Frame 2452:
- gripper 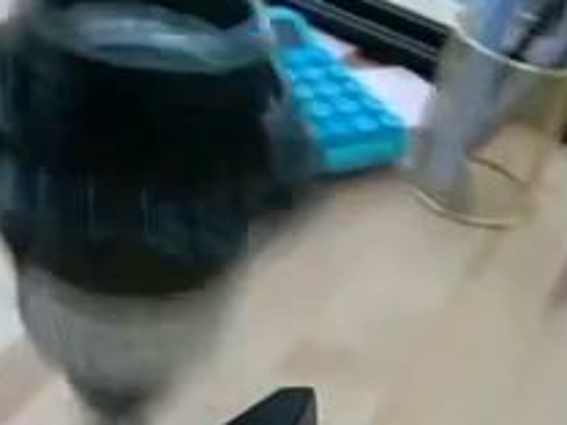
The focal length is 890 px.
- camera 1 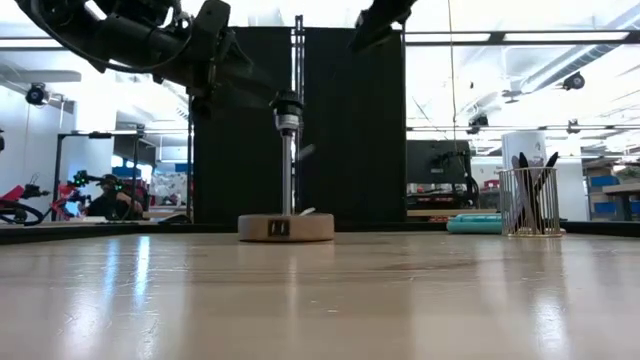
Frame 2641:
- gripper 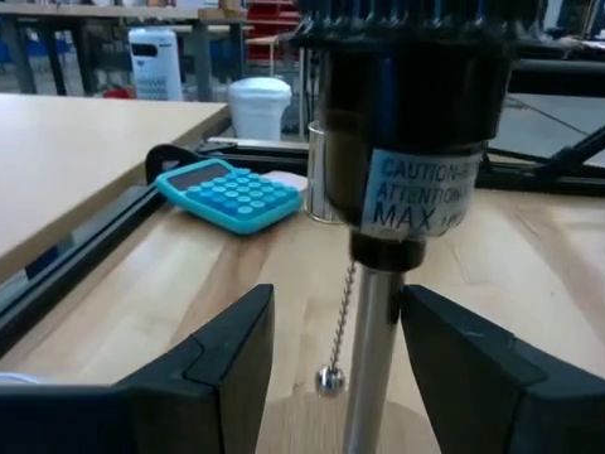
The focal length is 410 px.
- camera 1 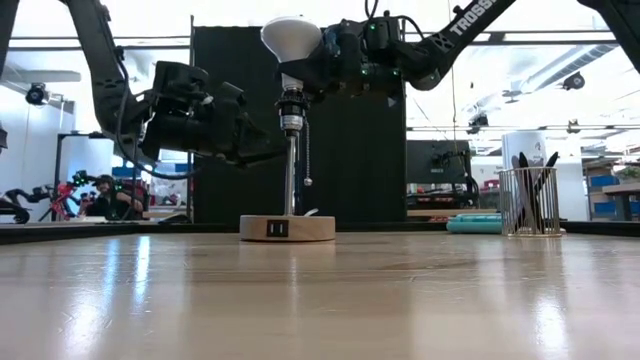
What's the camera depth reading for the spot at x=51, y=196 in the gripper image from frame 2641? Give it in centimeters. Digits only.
49.8
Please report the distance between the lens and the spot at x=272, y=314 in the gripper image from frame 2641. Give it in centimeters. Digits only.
9.9
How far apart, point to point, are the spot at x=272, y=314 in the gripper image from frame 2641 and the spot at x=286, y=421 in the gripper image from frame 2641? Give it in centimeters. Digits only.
16.4
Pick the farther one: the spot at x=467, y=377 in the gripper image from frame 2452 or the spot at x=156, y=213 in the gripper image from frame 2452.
spot at x=467, y=377 in the gripper image from frame 2452
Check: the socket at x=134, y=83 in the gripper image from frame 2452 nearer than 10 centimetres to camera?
no
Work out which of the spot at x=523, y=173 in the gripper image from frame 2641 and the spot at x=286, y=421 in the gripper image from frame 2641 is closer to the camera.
spot at x=286, y=421 in the gripper image from frame 2641
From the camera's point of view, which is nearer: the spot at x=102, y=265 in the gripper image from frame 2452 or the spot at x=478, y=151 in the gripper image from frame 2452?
spot at x=102, y=265 in the gripper image from frame 2452
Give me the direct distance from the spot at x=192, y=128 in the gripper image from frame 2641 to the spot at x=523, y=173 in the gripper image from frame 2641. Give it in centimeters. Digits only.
60.4
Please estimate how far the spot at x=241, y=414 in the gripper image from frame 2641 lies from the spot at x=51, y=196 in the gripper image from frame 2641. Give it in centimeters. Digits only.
52.5
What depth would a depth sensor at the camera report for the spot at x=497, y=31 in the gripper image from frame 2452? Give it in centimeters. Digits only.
49.7
